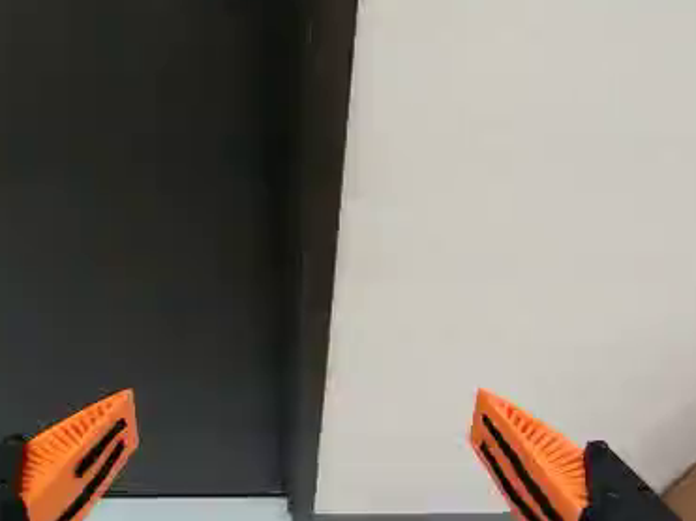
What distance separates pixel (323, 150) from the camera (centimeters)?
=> 43.7 centimeters
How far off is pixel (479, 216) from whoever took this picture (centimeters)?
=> 49.4 centimeters
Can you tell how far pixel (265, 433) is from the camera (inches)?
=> 31.0 inches
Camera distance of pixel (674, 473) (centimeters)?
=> 83.1 centimeters
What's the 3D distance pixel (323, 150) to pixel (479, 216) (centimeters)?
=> 18.0 centimeters
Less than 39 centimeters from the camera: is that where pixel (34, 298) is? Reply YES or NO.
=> NO
